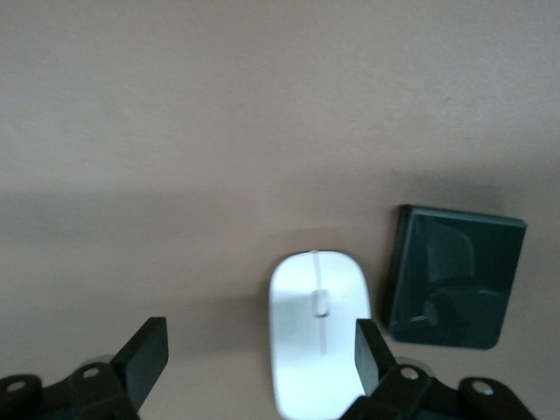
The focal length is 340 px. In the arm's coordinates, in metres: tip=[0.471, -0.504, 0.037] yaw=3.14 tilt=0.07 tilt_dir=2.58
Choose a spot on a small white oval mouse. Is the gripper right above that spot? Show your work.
Small white oval mouse: pixel (318, 301)
Spot straight below the gripper: (261, 305)
Offset right in the picture ≈ 0.032 m
Offset up in the picture ≈ 0.009 m
Picture right, in the arm's axes = (cos(yaw), sin(yaw)) = (cos(3.14), sin(3.14)) = (-1.000, 0.002)
Picture up, in the arm's axes = (-sin(yaw), cos(yaw)) = (-0.002, -1.000)
Move = offset right * picture right + offset up * picture up = 0.032 * (-1.000, 0.002) + 0.009 * (-0.002, -1.000) = (-0.032, -0.009) m
Goal = tip + move = (0.471, -0.504) + (-0.032, -0.009) = (0.439, -0.513) m
Distance to move = sqrt((-0.032)^2 + (-0.009)^2) = 0.033 m
Lined up (within 0.02 m)? 0.033 >= 0.02, so no
